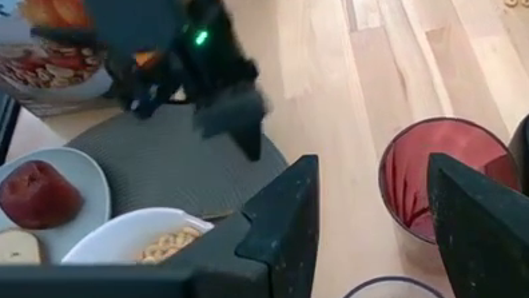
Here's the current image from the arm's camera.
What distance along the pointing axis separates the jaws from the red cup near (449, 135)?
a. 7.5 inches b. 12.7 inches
a

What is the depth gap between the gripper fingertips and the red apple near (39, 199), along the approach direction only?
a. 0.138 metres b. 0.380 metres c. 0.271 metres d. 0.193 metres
c

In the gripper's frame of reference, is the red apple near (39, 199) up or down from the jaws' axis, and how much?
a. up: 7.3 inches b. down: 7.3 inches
b

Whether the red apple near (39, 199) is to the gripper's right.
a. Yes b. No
b

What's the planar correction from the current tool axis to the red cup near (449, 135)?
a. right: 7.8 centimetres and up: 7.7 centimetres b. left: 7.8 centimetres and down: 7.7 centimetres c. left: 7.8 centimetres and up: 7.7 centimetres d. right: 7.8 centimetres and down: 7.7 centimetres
d

